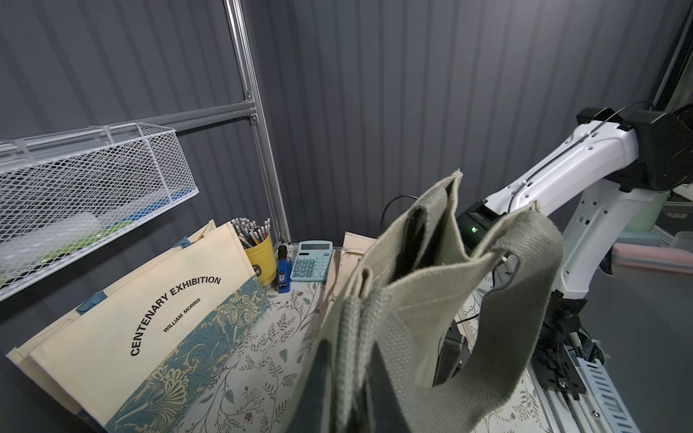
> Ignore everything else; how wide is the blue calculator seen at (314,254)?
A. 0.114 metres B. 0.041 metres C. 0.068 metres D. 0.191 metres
A.
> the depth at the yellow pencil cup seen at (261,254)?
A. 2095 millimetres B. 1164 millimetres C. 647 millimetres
C.
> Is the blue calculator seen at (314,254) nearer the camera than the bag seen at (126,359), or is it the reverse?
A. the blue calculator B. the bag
B.
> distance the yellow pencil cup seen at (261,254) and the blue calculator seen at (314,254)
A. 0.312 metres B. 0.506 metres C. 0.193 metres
C.
